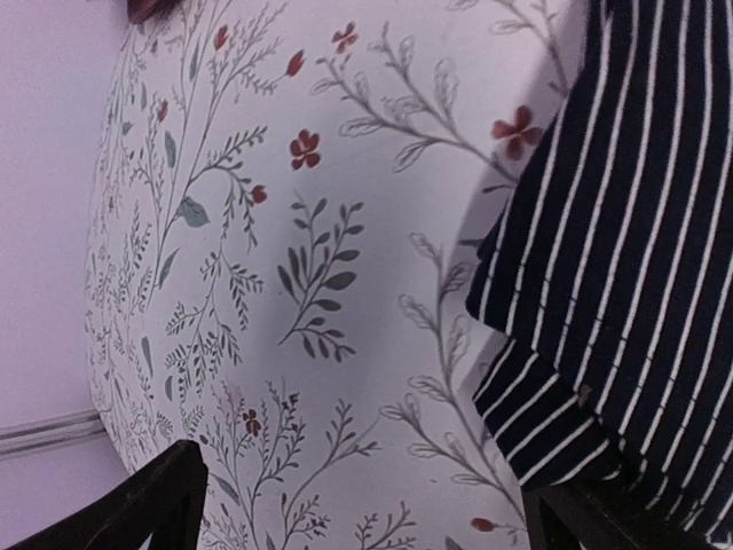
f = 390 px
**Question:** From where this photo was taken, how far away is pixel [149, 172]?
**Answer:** 9.3 in.

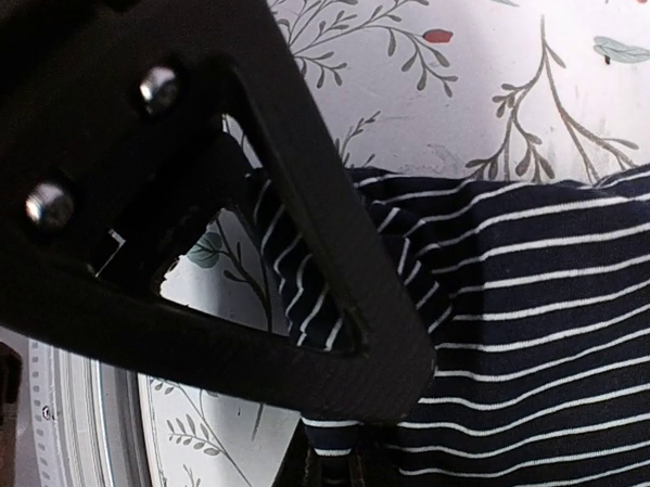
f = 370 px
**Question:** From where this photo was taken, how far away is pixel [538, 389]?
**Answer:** 2.9 in.

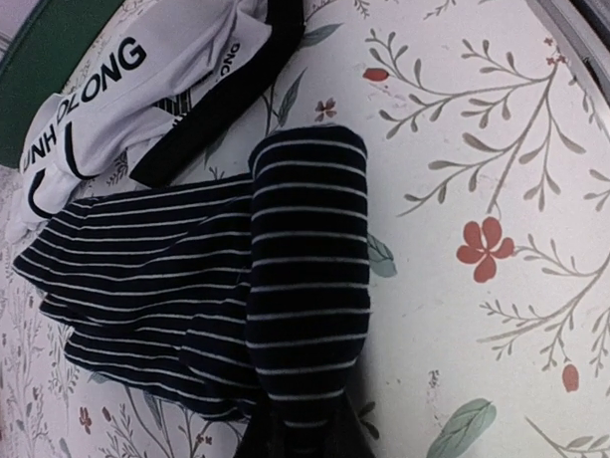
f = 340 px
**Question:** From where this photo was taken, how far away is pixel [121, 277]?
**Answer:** 5.3 in.

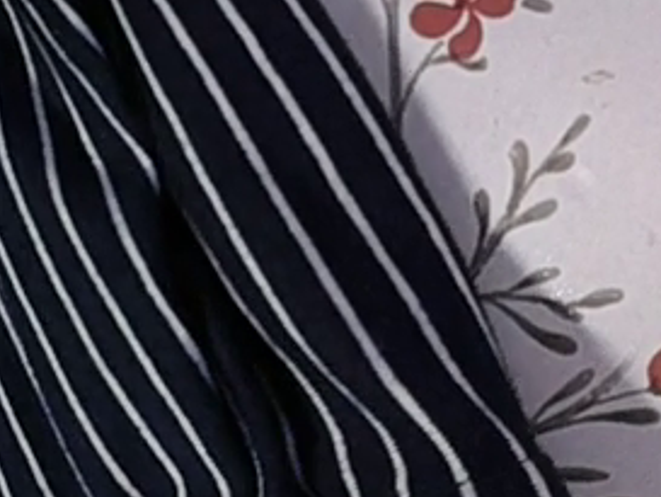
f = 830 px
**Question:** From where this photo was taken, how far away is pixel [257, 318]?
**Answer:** 3.7 in.

